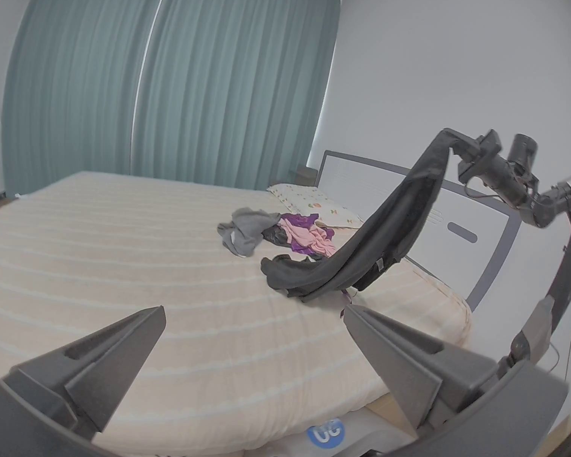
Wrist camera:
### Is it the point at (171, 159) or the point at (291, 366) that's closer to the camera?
That's the point at (291, 366).

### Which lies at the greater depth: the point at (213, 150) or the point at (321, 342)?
The point at (213, 150) is further.

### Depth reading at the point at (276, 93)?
The depth is 1.57 m.

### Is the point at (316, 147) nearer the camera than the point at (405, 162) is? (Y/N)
N

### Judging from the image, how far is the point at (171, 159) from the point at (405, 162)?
It's about 1.77 m.

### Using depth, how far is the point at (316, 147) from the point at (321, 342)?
Around 1.80 m.

